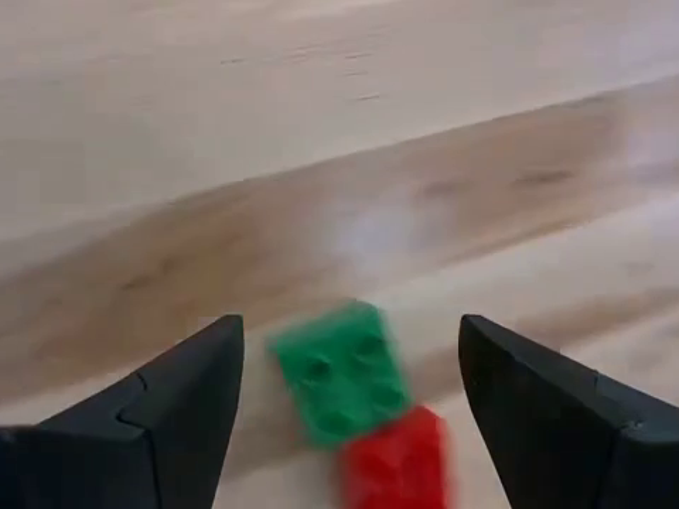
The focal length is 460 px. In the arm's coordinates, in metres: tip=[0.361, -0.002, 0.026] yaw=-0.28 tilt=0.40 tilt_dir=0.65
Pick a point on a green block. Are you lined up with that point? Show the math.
Green block: at (337, 362)
Where the gripper would land: (340, 328)
Gap right in the image ≈ -0.001 m
Gap up in the image ≈ -0.010 m
Image right, in the arm's axes = (cos(yaw), sin(yaw)) = (cos(-0.28), sin(-0.28)) = (0.961, -0.276)
Image up, in the arm's axes = (-sin(yaw), cos(yaw)) = (0.276, 0.961)
Move = gap right · image right + gap up · image up = -0.001 · (0.961, -0.276) + (-0.010) · (0.276, 0.961) = (-0.004, -0.009) m
New position = tip + move = (0.361, -0.002) + (-0.004, -0.009) = (0.357, -0.011) m
Distance to move = √((-0.004)² + (-0.009)²) = 0.010 m
Lined up (within 0.02 m)? 0.010 < 0.02, so yes
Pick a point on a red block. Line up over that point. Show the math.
Red block: at (393, 460)
Where the gripper would land: (340, 328)
Gap right in the image ≈ 0.015 m
Gap up in the image ≈ -0.037 m
Image right, in the arm's axes = (cos(yaw), sin(yaw)) = (cos(-0.28), sin(-0.28)) = (0.961, -0.276)
Image up, in the arm's axes = (-sin(yaw), cos(yaw)) = (0.276, 0.961)
Move = gap right · image right + gap up · image up = 0.015 · (0.961, -0.276) + (-0.037) · (0.276, 0.961) = (0.004, -0.040) m
New position = tip + move = (0.361, -0.002) + (0.004, -0.040) = (0.365, -0.042) m
Distance to move = √(0.004² + (-0.040)²) = 0.040 m
Lined up before the move (within 0.02 m)? 0.040 ≥ 0.02, so no
